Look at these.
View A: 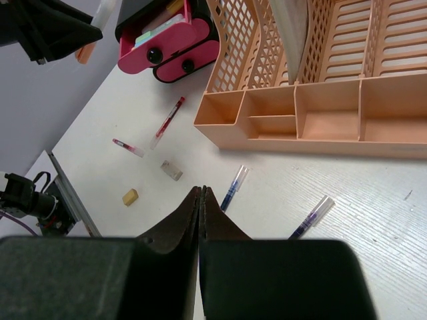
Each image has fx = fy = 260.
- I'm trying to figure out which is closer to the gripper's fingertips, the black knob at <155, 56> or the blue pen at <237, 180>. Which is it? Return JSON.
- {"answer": "blue pen"}
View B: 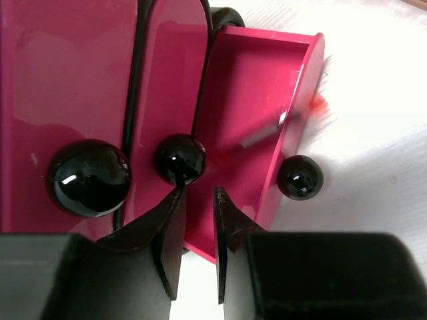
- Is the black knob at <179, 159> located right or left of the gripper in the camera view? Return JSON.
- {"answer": "left"}
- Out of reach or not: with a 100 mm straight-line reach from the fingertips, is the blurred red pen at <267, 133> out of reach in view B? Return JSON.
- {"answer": false}
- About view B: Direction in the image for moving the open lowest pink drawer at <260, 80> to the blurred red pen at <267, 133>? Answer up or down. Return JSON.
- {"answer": "down"}
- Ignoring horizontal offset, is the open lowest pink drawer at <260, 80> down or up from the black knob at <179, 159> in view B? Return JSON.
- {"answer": "up"}
